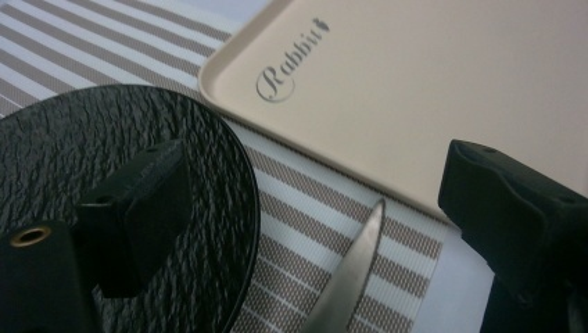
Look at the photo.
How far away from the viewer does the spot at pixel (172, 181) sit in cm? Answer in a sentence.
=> The picture puts the spot at pixel (172, 181) at a depth of 9 cm.
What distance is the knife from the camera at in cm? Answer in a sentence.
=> The range from the camera to the knife is 16 cm.
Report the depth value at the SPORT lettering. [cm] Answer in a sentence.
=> I can't tell, because I don't see any SPORT lettering.
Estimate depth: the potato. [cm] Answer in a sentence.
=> I don't see any potato in this image.
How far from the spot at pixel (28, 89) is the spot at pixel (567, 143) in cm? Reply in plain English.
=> Straight-line distance, the spot at pixel (567, 143) to the spot at pixel (28, 89): 40 cm.
